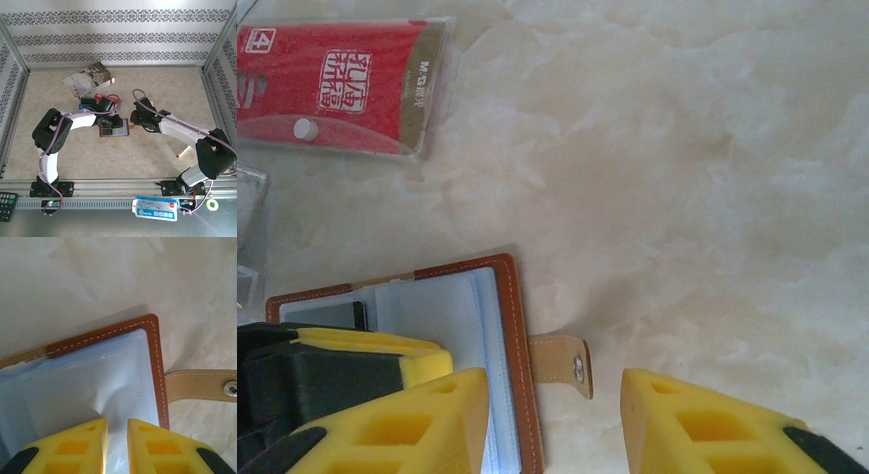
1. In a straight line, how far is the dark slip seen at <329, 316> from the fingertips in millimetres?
171 mm
